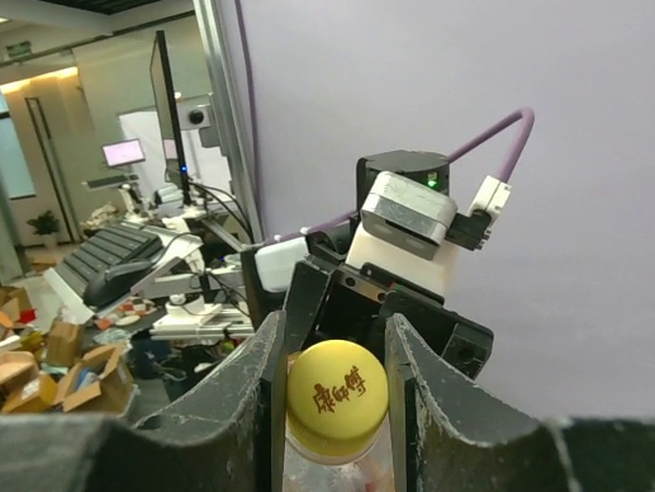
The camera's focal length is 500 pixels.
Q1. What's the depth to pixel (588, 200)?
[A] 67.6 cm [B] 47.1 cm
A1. [A] 67.6 cm

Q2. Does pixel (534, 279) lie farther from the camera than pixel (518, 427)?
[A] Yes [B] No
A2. [A] Yes

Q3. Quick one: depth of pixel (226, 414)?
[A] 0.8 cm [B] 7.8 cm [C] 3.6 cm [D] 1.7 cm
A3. [B] 7.8 cm

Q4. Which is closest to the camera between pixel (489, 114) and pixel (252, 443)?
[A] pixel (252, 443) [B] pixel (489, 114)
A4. [A] pixel (252, 443)

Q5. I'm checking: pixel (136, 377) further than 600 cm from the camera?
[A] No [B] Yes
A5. [A] No

